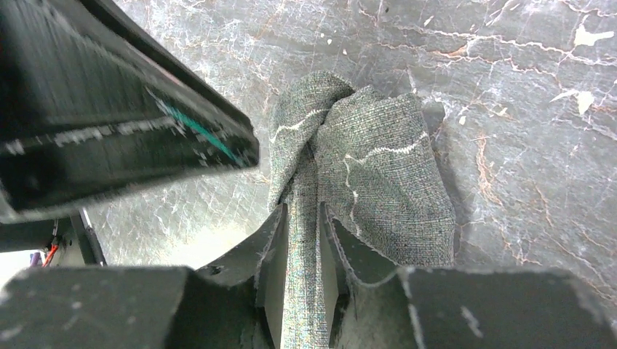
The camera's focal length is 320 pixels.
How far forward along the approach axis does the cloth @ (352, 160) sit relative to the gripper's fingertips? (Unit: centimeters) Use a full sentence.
The approach-axis offset between the TCP and the cloth @ (352, 160) is 1.8 centimeters.

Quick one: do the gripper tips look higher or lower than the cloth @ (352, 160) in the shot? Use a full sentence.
In the shot, the gripper tips appear lower than the cloth @ (352, 160).

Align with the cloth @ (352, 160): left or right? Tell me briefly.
Measured against the claw, the cloth @ (352, 160) lies right.

